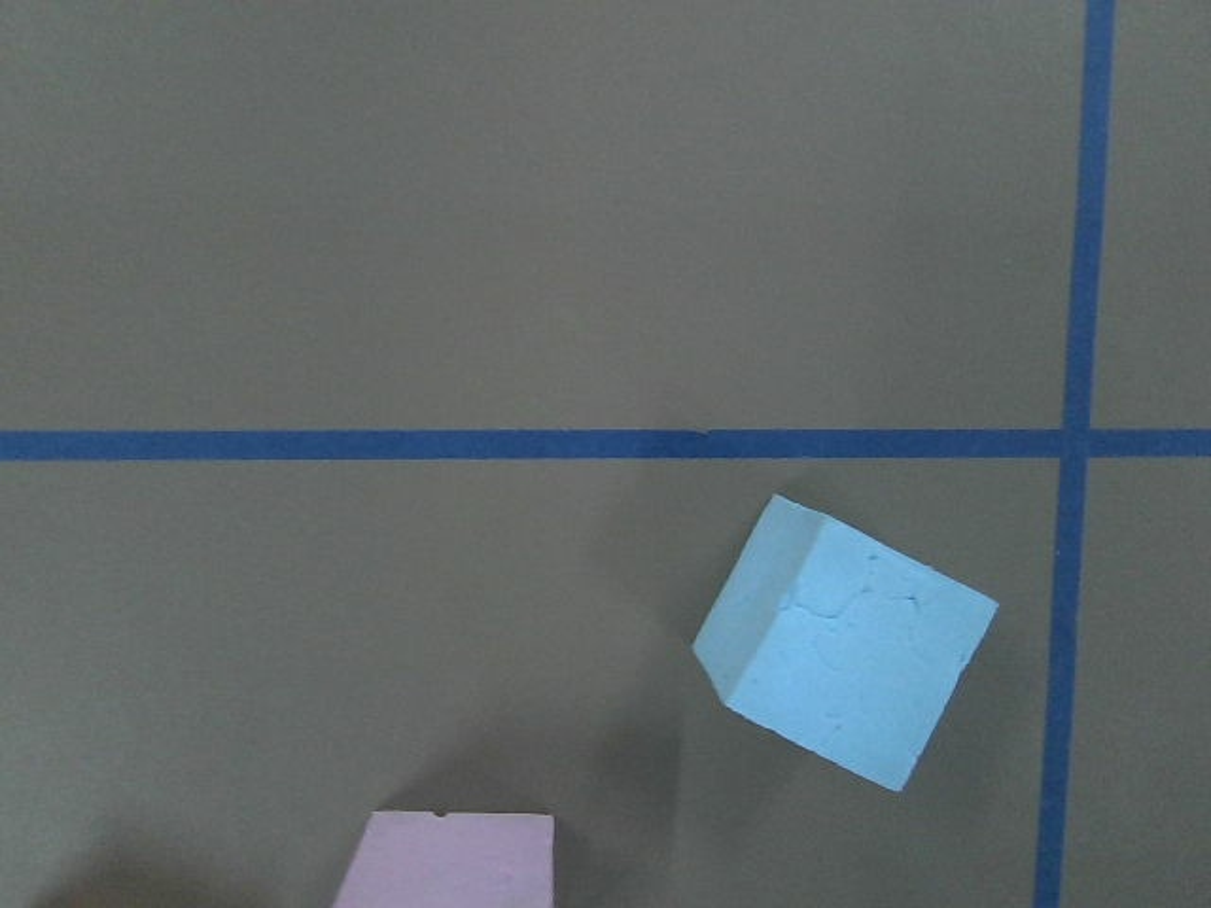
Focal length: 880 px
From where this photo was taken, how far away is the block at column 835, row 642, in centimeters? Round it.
about 25 centimeters
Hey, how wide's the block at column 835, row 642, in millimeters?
about 77 millimeters
